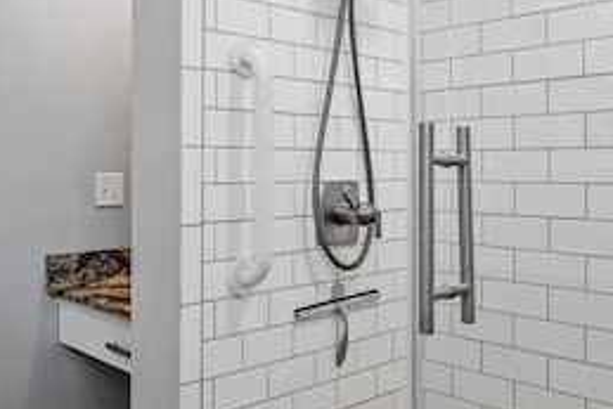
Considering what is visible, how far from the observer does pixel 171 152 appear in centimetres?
129

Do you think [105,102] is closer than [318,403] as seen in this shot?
No

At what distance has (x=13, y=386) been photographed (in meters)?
2.00

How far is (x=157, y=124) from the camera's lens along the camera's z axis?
4.34 ft

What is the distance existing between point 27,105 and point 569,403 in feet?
5.98

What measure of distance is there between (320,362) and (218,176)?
22.3 inches

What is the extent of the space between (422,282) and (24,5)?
1.73 m

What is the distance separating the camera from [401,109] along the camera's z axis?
1.63 meters

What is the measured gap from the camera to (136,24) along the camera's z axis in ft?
4.50

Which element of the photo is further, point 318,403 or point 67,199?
point 67,199

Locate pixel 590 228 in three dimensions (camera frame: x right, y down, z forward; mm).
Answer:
(320, 26, 824)

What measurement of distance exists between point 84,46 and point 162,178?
1116mm

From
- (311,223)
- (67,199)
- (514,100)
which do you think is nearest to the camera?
(514,100)

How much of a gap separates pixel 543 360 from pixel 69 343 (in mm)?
1675

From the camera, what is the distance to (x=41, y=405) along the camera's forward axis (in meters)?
2.08

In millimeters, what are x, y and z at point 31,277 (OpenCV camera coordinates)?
(-970, 258, 2039)

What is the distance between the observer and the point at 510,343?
34.8 inches

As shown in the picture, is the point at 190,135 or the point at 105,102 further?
the point at 105,102

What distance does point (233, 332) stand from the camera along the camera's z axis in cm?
140

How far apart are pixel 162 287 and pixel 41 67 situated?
1152 mm

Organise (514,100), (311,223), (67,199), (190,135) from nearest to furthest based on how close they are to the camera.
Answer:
(514,100) < (190,135) < (311,223) < (67,199)

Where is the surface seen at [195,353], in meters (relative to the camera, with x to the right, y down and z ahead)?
(-0.25, 0.32, 1.32)

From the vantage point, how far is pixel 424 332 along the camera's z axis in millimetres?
927
